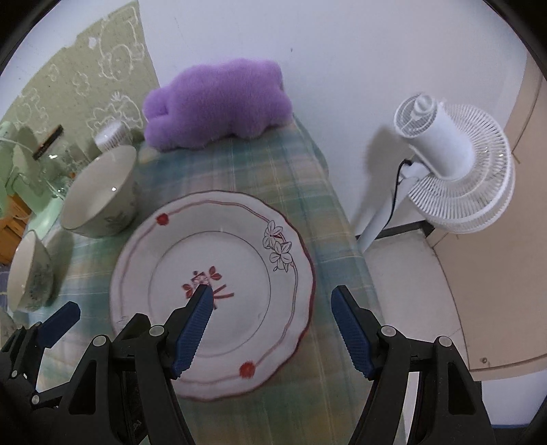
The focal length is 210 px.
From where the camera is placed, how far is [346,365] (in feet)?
0.449

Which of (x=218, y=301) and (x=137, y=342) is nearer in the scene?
(x=137, y=342)

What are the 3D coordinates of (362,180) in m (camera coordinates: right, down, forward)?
(0.269, -0.160, 0.571)

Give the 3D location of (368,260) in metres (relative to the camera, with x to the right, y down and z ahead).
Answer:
(0.467, 0.129, 0.948)

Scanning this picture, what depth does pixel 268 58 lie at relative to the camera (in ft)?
0.844

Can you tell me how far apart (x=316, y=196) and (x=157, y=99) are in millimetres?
281

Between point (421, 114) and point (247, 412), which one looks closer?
point (247, 412)

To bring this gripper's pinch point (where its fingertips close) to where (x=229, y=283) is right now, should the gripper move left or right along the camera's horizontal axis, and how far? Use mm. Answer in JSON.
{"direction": "left", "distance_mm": 37}

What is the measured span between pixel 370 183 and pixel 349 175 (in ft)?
0.330

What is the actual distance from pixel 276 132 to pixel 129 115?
279mm

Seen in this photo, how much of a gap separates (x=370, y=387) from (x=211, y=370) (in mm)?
127

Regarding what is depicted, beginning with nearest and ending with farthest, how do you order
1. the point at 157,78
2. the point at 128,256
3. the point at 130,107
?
1. the point at 128,256
2. the point at 157,78
3. the point at 130,107

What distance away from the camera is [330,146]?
0.449 meters

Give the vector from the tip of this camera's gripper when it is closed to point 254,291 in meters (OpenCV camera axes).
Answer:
(-0.015, 0.011, 0.039)

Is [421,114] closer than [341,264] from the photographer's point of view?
No

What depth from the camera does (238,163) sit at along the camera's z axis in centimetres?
25.9

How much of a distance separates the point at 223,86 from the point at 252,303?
0.864ft

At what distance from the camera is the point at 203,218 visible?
19.2cm

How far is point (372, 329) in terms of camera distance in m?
0.076

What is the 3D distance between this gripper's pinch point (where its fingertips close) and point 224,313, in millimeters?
59

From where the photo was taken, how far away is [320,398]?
0.408 ft

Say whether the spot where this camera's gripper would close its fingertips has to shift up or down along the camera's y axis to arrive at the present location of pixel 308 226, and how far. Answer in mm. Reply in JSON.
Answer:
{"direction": "up", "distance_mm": 44}

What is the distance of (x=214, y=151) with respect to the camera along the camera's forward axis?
0.276m

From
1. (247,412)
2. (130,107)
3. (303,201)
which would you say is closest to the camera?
(247,412)

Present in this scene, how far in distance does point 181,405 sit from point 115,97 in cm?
45.2

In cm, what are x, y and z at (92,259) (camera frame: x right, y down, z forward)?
(-23.3, 3.3, 19.8)

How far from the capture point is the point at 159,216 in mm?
184
